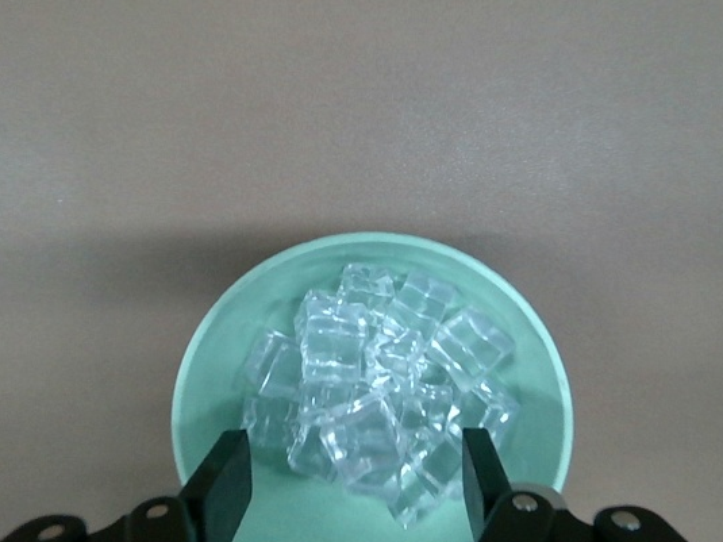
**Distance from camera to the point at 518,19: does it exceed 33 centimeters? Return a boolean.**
false

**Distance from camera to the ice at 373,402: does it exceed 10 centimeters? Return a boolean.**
true

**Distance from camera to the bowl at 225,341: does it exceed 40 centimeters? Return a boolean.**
false

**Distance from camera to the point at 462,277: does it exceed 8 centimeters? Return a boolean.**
true

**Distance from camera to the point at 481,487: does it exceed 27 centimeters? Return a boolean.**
false

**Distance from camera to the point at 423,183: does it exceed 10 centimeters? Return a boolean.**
true

